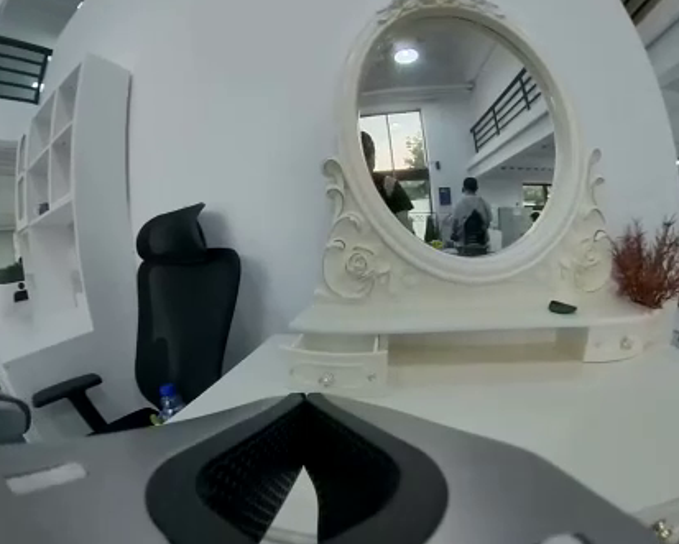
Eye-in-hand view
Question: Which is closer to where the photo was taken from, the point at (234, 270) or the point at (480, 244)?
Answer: the point at (480, 244)

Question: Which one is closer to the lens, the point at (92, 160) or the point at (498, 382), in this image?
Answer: the point at (498, 382)

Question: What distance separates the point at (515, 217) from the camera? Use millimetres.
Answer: 491 mm

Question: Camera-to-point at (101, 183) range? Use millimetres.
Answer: 694 mm

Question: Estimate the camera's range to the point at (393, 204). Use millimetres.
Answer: 520 mm

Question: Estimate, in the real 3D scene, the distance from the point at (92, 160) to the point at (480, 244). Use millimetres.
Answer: 1319 mm

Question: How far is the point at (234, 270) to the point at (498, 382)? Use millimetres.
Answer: 611 mm

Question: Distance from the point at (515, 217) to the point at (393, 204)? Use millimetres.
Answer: 275 mm

